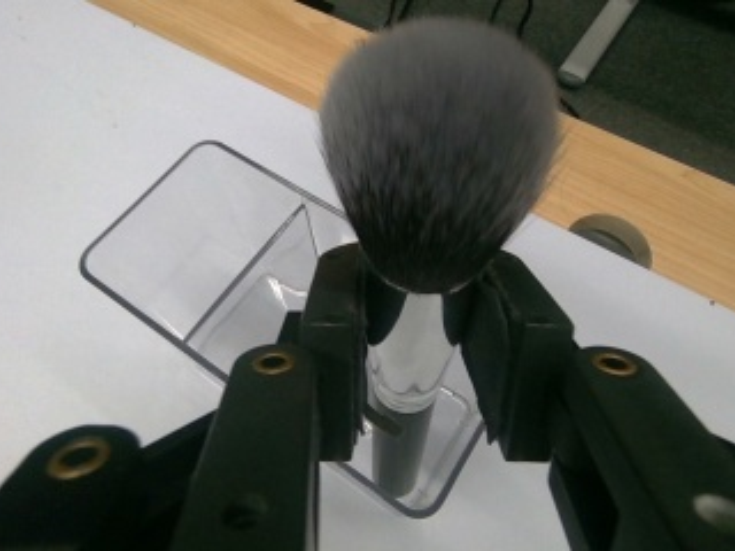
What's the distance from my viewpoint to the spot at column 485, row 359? Roughly 3.4 inches from the viewpoint.
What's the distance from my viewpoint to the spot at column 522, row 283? Roughly 3.5 inches from the viewpoint.
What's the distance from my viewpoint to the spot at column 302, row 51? Roughly 14.3 inches from the viewpoint.
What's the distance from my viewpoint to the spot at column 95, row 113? Roughly 12.4 inches from the viewpoint.
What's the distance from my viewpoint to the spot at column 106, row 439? Roughly 2.4 inches from the viewpoint.
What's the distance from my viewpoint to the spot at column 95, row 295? Roughly 10.2 inches from the viewpoint.
